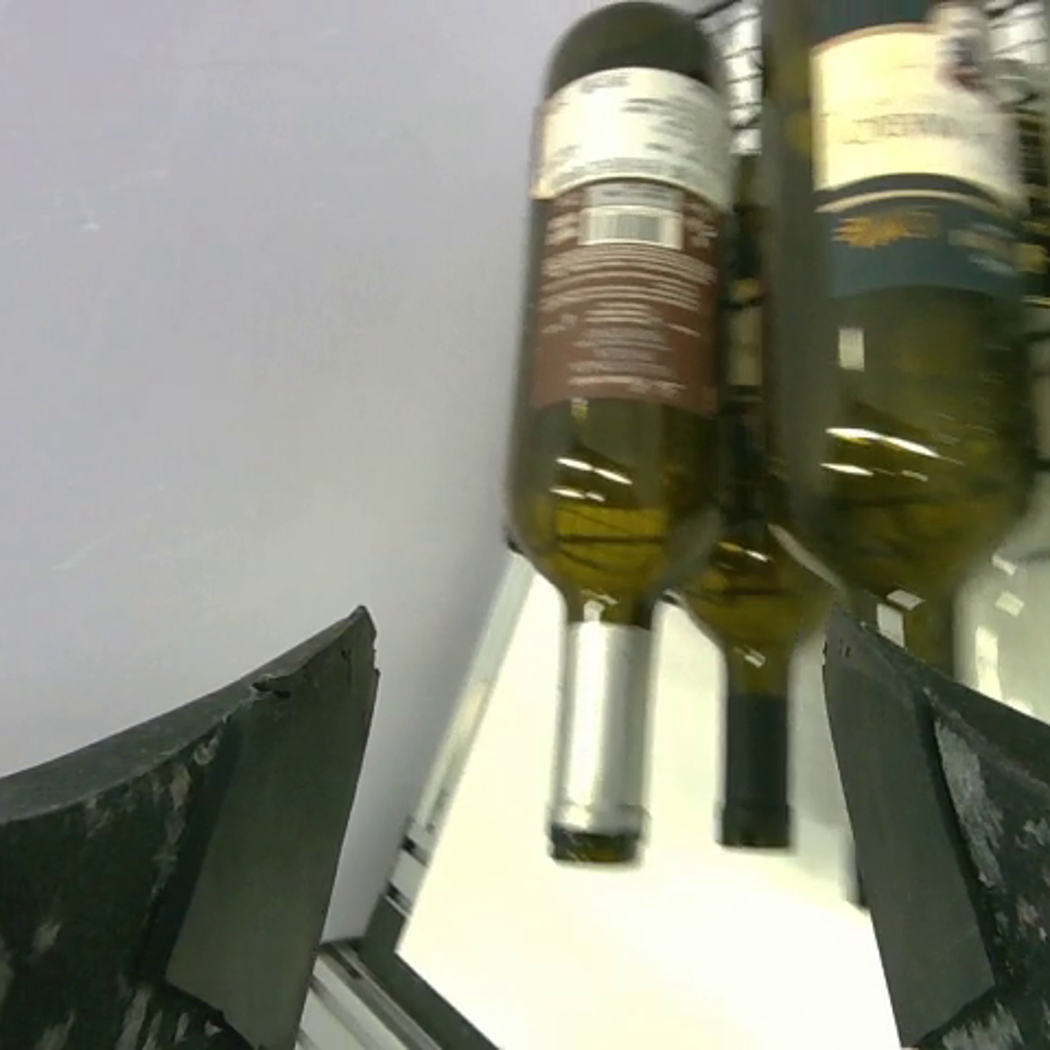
(1) Which is the far one, the wine bottle seen at <751, 600> or the brown label seen at <631, 272>?
A: the brown label
B: the wine bottle
Solution: B
(2) how wide the brown label seen at <631, 272> is?
A: 5.6cm
B: 2.7cm
C: 12.0cm
Solution: A
